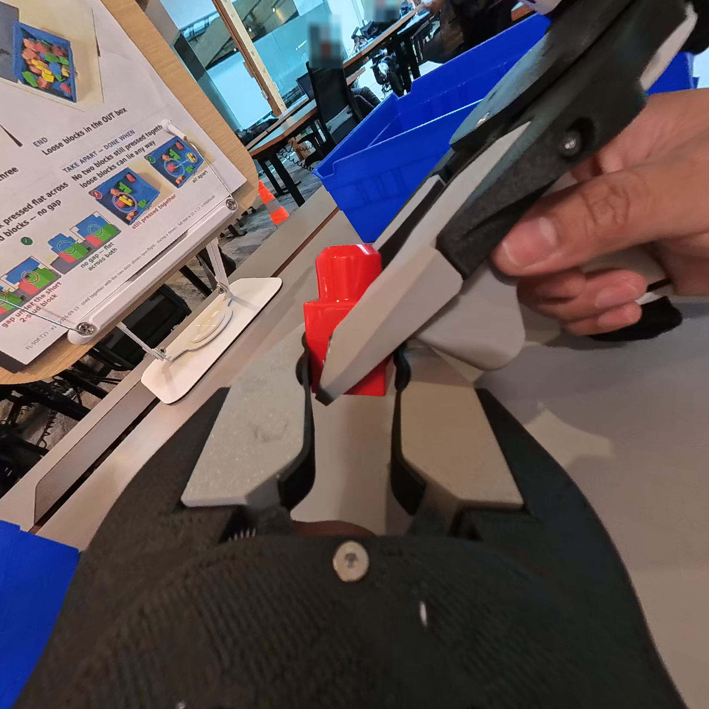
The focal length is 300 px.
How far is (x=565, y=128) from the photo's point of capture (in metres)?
0.07

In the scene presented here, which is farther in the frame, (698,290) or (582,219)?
(698,290)

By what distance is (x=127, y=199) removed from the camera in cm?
28.6

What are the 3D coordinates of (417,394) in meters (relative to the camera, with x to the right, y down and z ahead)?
(0.019, 0.012, 0.091)

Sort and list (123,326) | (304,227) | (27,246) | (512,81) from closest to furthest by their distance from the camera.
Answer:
(512,81), (27,246), (123,326), (304,227)

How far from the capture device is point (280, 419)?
8.2cm

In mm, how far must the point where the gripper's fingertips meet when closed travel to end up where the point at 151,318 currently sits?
1983

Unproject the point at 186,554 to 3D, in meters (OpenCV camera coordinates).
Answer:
(-0.030, 0.036, 0.054)

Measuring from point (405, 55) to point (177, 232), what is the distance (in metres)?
4.60

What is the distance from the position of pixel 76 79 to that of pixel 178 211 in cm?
12.0

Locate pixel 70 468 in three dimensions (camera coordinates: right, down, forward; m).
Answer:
(-0.362, 0.145, 0.380)

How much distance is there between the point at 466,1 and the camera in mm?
1569

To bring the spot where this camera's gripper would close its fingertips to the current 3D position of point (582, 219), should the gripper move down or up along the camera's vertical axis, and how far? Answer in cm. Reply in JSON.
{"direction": "up", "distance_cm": 2.4}

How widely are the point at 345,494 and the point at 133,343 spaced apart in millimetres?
1960

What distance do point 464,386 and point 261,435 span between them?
62 mm

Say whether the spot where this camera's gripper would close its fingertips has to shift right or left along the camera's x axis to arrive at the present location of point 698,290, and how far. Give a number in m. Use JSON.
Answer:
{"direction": "right", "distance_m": 0.141}

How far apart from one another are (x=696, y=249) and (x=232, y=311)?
0.45m

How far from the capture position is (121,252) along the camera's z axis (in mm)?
282

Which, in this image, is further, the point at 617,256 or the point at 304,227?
the point at 304,227

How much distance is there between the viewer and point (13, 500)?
15.65 inches

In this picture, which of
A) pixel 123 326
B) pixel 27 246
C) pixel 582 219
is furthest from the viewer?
pixel 123 326

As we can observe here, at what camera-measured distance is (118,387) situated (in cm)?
48.3

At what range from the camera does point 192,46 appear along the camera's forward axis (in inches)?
193.74

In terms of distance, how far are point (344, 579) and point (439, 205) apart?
0.10m

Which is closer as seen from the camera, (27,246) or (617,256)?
(617,256)

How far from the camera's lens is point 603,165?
0.339 ft

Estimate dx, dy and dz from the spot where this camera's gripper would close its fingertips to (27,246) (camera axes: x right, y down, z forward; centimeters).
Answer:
(-26.9, -7.5, 9.3)
